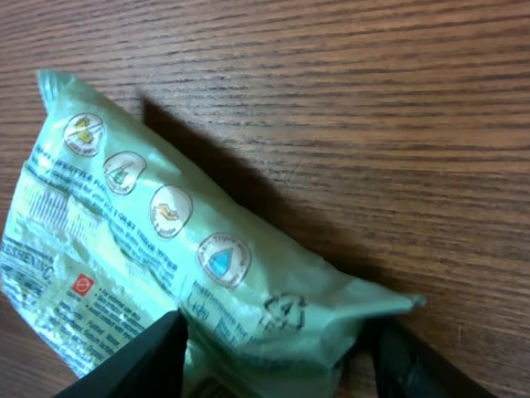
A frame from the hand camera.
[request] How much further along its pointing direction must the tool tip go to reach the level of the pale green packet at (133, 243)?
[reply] 0.9 cm
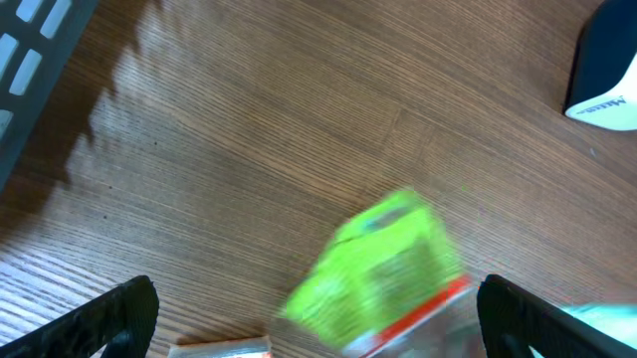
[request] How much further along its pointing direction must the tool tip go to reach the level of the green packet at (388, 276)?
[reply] 14.6 cm
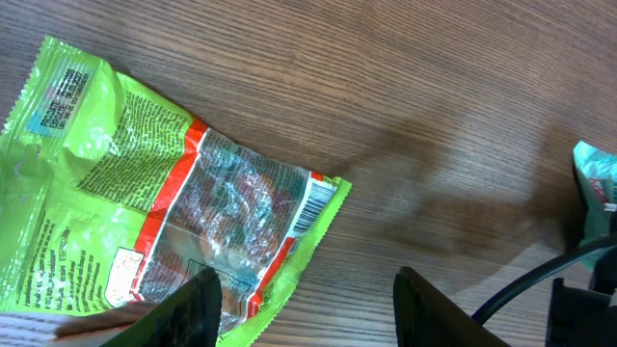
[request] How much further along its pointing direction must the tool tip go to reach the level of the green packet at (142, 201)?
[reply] 6.9 cm
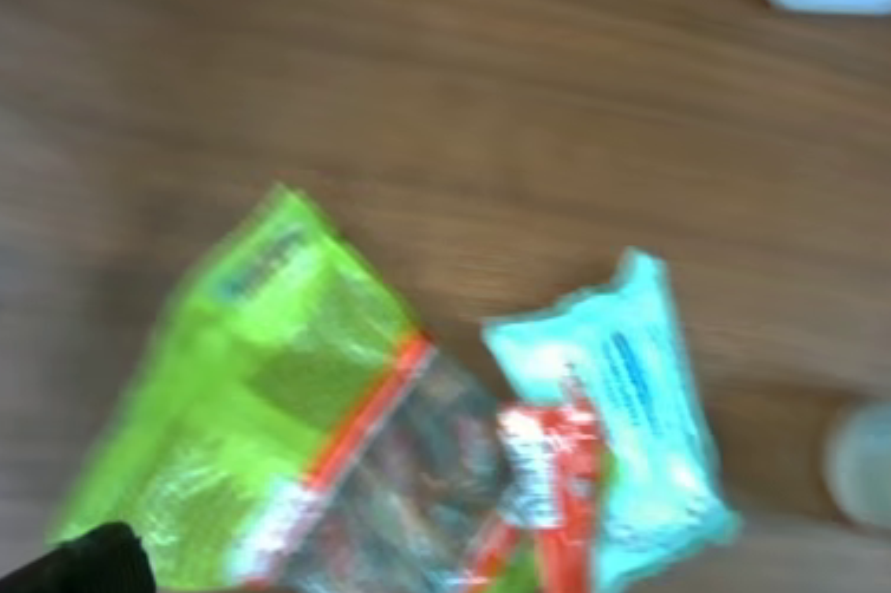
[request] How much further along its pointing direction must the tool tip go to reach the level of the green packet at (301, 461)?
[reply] 13.7 cm
